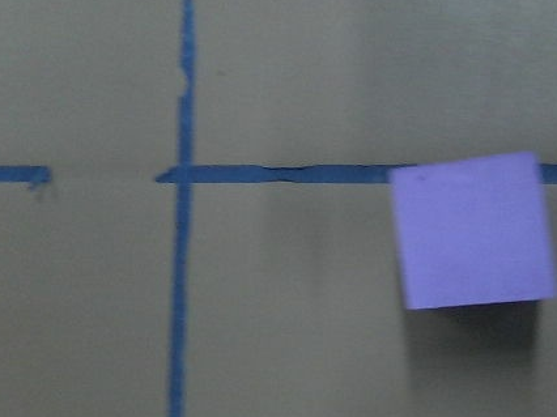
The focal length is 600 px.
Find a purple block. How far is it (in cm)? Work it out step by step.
Location: (472, 234)
Edge pixels: (397, 243), (546, 223)
Span in the image = √((546 − 397)² + (243 − 223)²) = 150 px
True span ≈ 6.0 cm
Depth = focal length × true span ÷ span in the image = 600 × 6.0 ÷ 150 = 24.0 cm
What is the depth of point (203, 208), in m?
0.337
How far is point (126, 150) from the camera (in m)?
0.349
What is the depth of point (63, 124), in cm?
35.8
